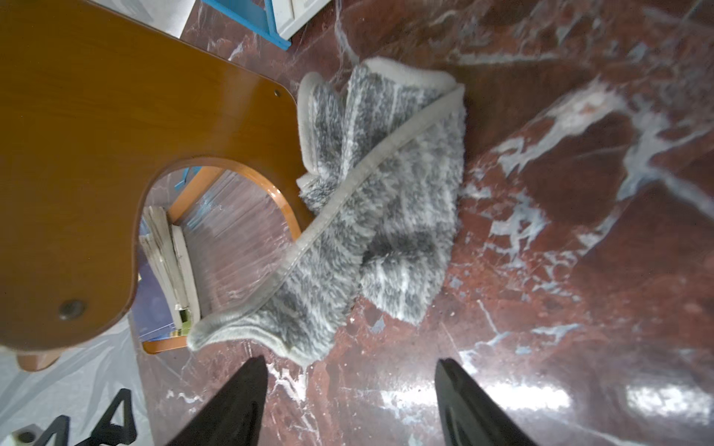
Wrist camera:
What's the forward offset of the cloth at (379, 200) from the fingertips along the tool axis? (Unit: mm) 54
From the camera's perspective on the wrist, up or down to point at the cloth at (379, 200)? up
Which way, and how far, should the hand shift sideways to be centered on the cloth at (379, 200)? (Unit: mm) right 14
